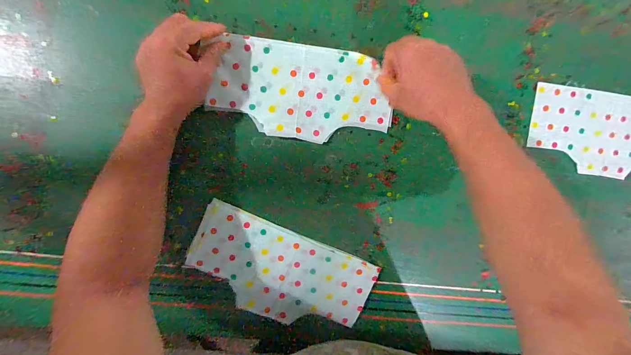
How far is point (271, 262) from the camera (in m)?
0.475
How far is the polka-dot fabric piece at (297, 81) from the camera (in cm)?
45.6
